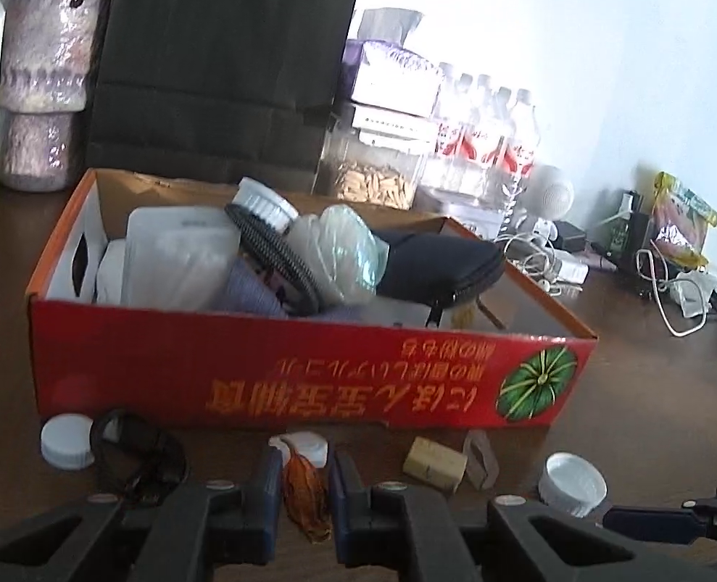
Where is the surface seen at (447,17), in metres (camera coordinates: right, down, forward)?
(0.126, -0.369, 0.660)

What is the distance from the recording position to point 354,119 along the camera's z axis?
1.763 ft

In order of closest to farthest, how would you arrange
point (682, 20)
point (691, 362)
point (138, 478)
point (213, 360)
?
point (138, 478) < point (213, 360) < point (691, 362) < point (682, 20)

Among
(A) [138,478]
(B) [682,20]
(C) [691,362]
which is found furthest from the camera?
(B) [682,20]

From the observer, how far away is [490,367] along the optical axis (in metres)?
0.303

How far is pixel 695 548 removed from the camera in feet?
0.872

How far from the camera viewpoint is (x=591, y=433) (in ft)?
1.193

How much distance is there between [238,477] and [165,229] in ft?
0.462

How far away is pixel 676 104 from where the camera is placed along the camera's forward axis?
0.815 m

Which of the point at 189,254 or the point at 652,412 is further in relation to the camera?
the point at 652,412

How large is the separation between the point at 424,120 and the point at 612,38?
0.430m

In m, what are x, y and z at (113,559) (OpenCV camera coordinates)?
(-0.040, 0.044, 0.075)

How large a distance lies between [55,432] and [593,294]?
661mm

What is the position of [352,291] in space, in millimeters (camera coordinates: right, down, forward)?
(-3, 0, 327)

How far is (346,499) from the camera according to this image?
0.101m

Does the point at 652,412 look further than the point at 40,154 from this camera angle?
No

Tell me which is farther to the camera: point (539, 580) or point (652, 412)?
point (652, 412)

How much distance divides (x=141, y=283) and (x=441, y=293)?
17.4 centimetres

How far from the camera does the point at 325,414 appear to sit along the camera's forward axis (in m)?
0.282

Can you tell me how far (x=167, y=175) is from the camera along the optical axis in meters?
0.554

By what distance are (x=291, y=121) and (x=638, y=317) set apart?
50.2 cm

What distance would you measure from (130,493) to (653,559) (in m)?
0.198

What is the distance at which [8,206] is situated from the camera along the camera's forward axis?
46.9 cm
